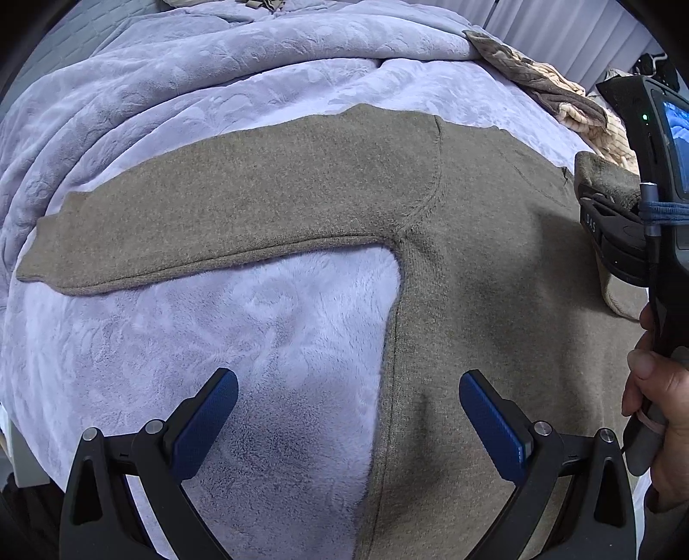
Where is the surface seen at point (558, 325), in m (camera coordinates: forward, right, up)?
(0.149, 0.156, -0.023)

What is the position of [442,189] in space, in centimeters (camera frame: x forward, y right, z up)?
(18.0, 7.2, 7.8)

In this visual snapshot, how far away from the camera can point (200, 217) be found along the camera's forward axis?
145mm

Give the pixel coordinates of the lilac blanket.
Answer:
[267, 328]

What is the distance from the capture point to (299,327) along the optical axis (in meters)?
0.131

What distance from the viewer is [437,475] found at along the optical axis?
0.106m

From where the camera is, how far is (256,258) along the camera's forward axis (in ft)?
0.459

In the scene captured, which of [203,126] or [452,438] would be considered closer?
[452,438]

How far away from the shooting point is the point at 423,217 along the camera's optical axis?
0.166m

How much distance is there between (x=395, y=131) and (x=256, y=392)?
0.740 feet

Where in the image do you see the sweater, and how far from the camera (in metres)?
[495,267], 0.159 metres

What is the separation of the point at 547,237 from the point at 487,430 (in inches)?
7.57

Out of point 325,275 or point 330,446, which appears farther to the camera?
point 325,275

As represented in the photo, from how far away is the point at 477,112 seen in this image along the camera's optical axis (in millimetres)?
249

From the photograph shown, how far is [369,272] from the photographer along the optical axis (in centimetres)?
14.7

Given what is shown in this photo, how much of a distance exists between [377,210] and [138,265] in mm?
156

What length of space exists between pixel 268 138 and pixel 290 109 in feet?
0.197

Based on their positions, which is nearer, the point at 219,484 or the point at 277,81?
the point at 219,484

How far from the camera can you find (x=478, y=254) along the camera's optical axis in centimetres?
16.2
